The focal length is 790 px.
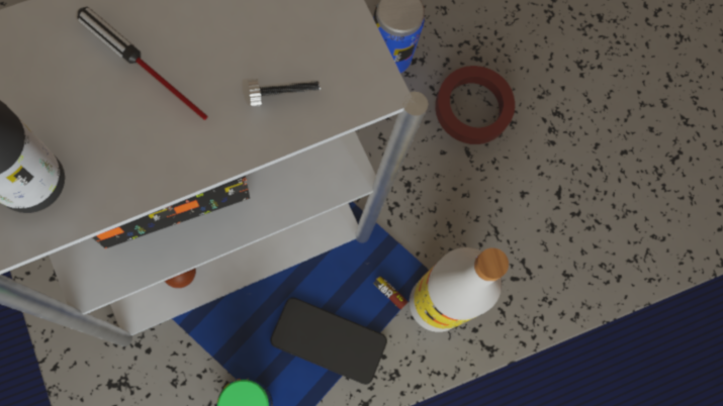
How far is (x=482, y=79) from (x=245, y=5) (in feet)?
1.868

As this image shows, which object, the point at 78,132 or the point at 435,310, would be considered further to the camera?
the point at 435,310

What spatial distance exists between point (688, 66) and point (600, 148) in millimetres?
197

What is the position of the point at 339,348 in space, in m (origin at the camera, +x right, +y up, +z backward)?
(-0.028, -0.187, -1.007)

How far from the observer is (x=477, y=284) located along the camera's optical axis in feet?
2.583

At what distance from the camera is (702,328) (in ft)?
6.494

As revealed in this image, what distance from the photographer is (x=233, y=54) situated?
0.591 m

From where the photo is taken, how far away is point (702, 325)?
198.1cm

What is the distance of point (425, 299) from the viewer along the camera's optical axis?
0.921 metres

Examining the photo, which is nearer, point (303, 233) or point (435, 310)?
point (435, 310)

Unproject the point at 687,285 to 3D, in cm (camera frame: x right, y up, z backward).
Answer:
(44.8, -11.3, -107.7)

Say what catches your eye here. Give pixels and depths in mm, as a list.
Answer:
- bottle [458,288]: 821 mm
- jar [400,24]: 990 mm

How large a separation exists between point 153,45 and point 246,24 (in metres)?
0.071

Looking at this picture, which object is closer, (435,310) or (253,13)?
(253,13)

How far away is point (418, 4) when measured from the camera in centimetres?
99.9

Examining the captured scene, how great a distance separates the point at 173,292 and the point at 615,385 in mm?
1302

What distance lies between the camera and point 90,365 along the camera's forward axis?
98.7cm

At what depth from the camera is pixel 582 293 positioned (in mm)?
1062
